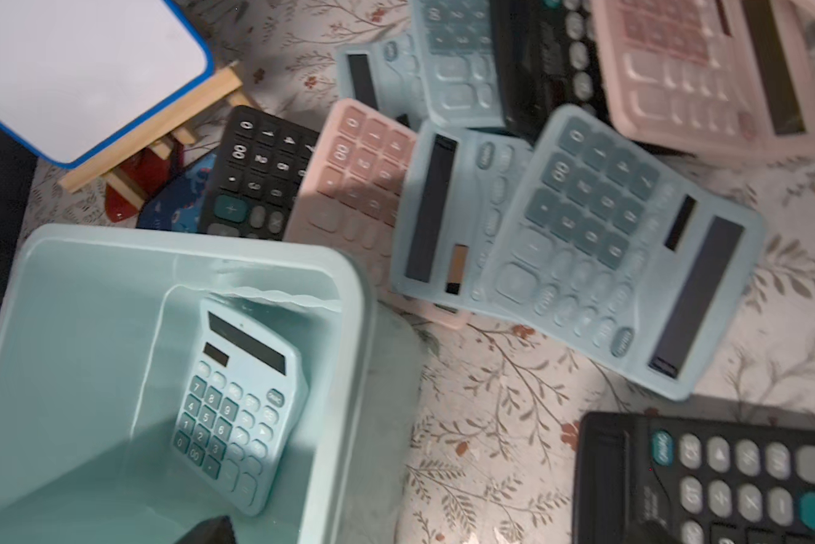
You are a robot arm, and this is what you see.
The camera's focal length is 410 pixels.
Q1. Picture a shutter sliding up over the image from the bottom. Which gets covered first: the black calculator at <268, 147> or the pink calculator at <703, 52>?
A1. the black calculator

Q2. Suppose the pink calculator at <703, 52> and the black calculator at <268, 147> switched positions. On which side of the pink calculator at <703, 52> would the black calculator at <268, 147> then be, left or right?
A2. right

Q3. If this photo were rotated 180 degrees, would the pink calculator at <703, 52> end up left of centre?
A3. yes

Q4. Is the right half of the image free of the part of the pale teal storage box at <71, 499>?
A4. yes

